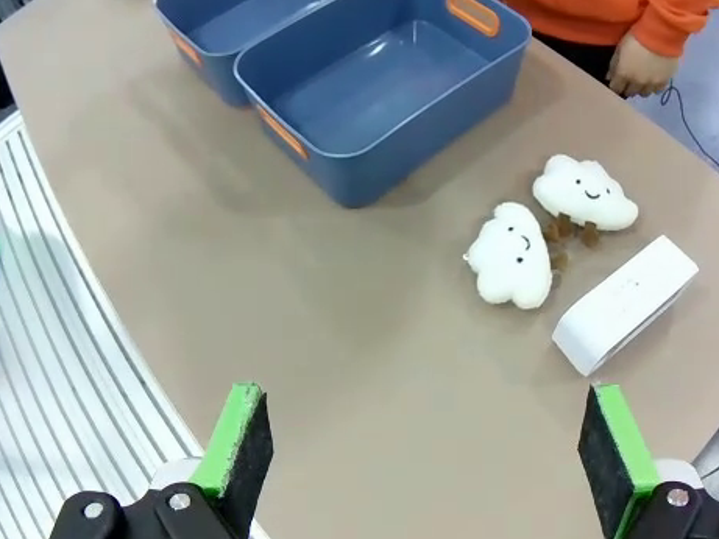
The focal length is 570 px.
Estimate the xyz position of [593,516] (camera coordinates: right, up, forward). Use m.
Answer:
(0.191, -0.210, 0.414)

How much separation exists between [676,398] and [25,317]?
825mm

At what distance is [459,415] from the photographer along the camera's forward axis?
468 mm

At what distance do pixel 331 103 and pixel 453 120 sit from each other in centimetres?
15.5

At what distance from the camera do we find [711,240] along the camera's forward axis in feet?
1.687

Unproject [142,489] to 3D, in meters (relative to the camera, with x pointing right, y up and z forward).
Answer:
(-0.261, -0.261, 0.606)

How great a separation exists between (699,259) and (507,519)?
0.326 m

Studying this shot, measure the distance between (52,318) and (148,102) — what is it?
0.331 metres

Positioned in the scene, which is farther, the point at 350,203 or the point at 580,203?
the point at 350,203

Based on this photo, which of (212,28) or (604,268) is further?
(212,28)

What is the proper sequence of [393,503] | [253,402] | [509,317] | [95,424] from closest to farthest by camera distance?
[253,402]
[393,503]
[509,317]
[95,424]

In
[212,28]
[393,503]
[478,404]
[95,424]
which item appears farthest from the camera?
[212,28]

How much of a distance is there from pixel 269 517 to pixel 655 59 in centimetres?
70.2

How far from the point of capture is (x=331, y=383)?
49.3 cm

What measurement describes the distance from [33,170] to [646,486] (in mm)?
1002

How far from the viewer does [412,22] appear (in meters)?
0.676

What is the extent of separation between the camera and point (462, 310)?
0.512 meters

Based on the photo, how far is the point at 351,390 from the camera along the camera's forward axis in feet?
1.601

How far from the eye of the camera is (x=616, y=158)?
570 mm

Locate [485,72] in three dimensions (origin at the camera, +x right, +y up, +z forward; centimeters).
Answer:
(12.2, 19.3, 52.1)

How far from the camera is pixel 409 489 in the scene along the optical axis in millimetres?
444

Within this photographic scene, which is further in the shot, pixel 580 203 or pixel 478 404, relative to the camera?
pixel 580 203

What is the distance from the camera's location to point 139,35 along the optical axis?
0.749m
